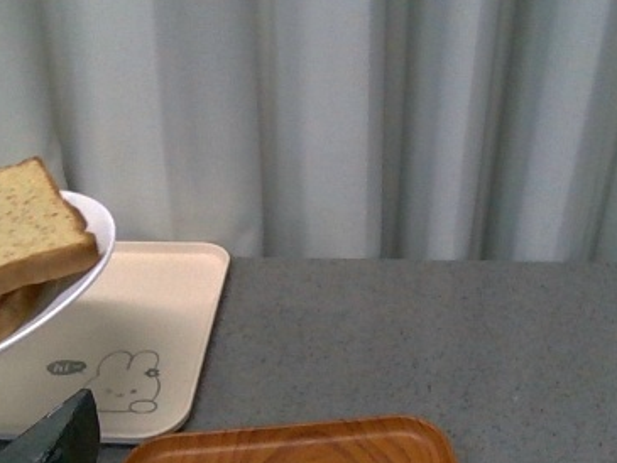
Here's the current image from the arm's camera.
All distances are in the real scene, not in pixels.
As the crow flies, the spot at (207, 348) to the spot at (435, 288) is 22.6 centimetres.
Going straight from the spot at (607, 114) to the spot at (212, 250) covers 40.1 centimetres.
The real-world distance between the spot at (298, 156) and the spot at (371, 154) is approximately 7.0 centimetres.
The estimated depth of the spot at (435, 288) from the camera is 64.0 centimetres.
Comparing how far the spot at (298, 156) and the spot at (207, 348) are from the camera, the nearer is the spot at (207, 348).
